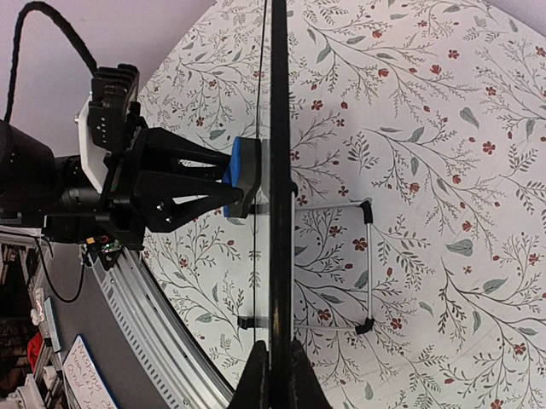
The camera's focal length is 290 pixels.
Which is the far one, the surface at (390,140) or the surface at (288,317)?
the surface at (390,140)
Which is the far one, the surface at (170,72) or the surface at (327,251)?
the surface at (170,72)
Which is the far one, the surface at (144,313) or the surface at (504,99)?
the surface at (144,313)
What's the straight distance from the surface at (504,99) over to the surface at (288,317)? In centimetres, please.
around 38.9 cm
